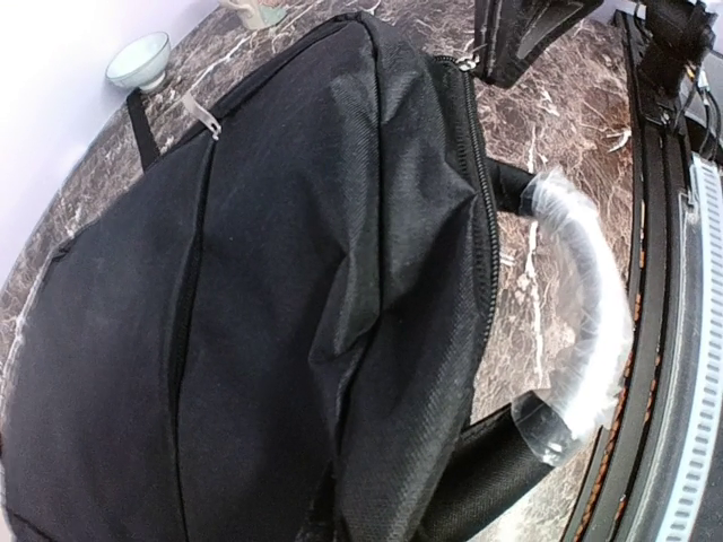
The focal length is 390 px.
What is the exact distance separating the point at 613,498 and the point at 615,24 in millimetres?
665

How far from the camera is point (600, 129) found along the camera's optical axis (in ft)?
1.155

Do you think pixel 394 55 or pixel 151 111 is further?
pixel 151 111

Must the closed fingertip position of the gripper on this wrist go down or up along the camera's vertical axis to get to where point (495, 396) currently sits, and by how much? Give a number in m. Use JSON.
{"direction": "down", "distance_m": 0.040}

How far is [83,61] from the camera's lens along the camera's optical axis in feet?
1.413

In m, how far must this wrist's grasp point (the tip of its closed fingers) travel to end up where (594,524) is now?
0.259

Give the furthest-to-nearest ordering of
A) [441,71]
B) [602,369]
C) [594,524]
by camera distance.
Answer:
1. [594,524]
2. [441,71]
3. [602,369]

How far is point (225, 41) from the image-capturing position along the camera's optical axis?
525 millimetres

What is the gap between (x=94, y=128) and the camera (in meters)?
0.501

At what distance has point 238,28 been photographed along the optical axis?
21.08 inches

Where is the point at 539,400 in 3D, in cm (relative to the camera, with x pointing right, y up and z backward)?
(4.9, -3.3, -9.0)

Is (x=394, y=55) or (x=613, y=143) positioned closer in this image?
(x=394, y=55)

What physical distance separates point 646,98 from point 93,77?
788 millimetres

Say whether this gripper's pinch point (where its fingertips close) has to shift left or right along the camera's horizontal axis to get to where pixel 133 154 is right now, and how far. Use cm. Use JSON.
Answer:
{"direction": "left", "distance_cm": 29.2}

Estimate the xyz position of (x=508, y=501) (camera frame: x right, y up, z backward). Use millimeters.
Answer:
(41, -60, -83)

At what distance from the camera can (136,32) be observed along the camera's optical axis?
1.618 feet

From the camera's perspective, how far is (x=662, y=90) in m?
0.353

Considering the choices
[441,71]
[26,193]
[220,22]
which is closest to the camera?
[441,71]

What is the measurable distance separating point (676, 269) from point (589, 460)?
19.6cm

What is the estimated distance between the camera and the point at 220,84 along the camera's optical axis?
0.471 meters

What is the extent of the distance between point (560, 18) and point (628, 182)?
272 mm

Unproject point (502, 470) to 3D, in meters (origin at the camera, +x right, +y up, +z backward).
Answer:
(0.038, -0.049, -0.083)

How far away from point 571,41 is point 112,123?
69.1cm

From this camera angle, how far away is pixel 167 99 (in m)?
0.482

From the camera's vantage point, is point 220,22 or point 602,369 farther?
point 220,22

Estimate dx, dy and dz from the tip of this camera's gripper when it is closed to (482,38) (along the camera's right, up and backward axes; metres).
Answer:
(0.052, 0.151, -0.043)

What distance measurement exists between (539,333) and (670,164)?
10.68 inches
